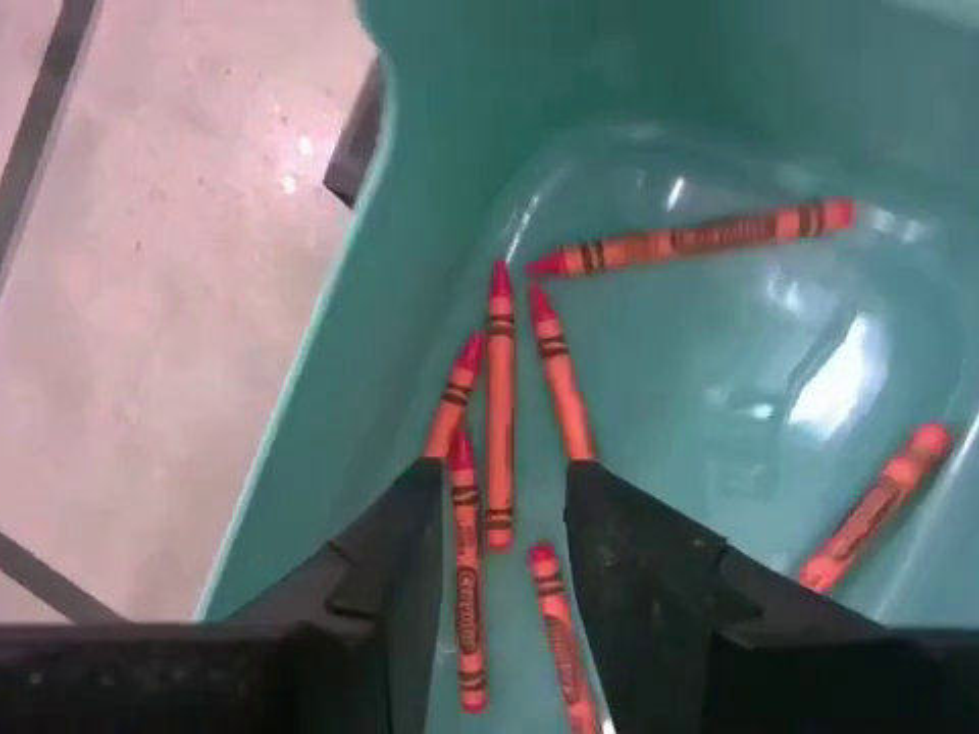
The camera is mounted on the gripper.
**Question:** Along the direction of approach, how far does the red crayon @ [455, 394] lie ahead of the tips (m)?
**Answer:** approximately 0.099 m

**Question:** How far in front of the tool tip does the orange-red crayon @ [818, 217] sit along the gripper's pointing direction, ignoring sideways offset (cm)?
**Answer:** approximately 9.7 cm

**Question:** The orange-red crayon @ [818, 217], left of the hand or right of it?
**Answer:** right

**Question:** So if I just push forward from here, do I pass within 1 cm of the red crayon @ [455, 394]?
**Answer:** no

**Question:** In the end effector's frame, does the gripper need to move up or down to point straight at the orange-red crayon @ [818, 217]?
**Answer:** up

